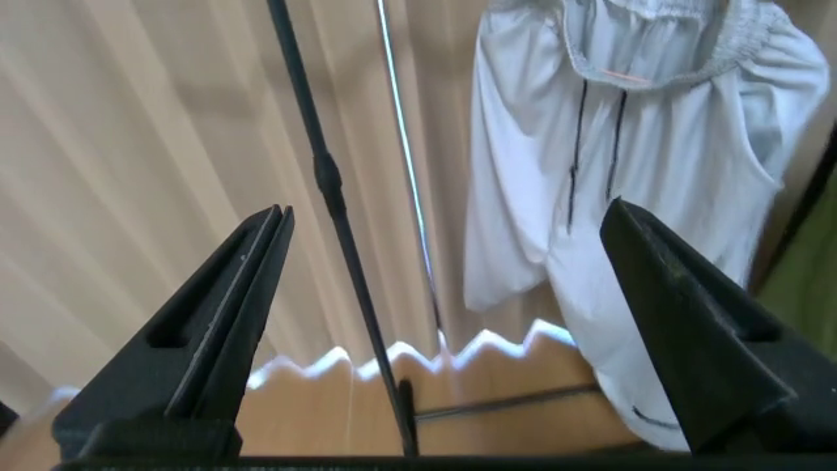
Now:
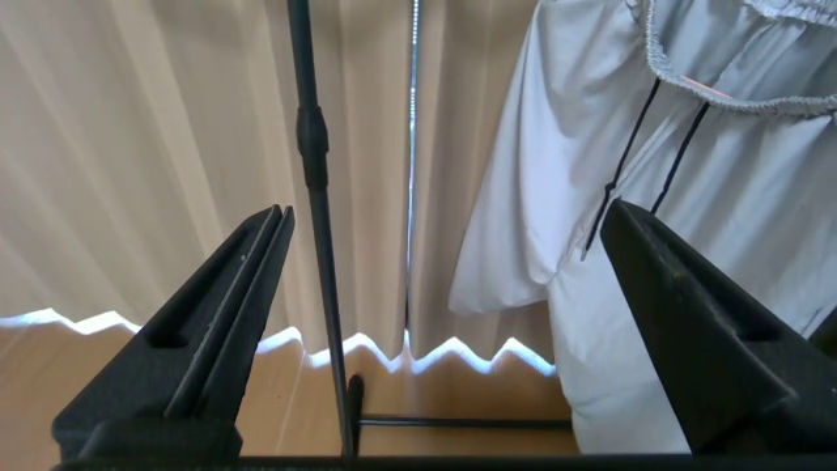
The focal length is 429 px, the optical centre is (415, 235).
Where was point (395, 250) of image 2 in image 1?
[414, 259]
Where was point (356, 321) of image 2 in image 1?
[394, 331]
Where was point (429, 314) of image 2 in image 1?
[458, 313]
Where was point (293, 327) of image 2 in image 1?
[338, 347]
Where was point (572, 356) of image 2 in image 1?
[580, 318]
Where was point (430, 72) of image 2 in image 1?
[411, 102]
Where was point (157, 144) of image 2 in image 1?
[196, 209]
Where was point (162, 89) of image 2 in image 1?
[195, 162]
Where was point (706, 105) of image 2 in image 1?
[625, 91]
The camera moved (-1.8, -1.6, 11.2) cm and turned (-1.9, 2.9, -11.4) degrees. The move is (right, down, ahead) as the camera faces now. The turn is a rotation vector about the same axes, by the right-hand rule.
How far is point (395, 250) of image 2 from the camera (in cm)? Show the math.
In image 1: (414, 259)
Lens distortion: small
With the camera's turn undone = (414, 259) rotated by (1.9, -2.9, 11.4) degrees = (389, 242)
Parallax in y = 242 - 250 = -8 px, too small to triangulate
Depth by eye ≈ 93.1 cm
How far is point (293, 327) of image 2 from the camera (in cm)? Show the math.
In image 1: (338, 347)
Lens distortion: small
With the camera's turn undone = (338, 347) rotated by (1.9, -2.9, 11.4) degrees = (297, 314)
Parallax in y = 314 - 327 = -13 px
Pixels from centre = 314 - 235 = 79 px
Depth = (focal length · move down - pixels from centre · move ahead) / parallax = (429 · (-1.6) - 79 · 11.2) / (-13) = (-686.4 - 884.8) / (-13) = -1571.2 / (-13) = 120.9 cm
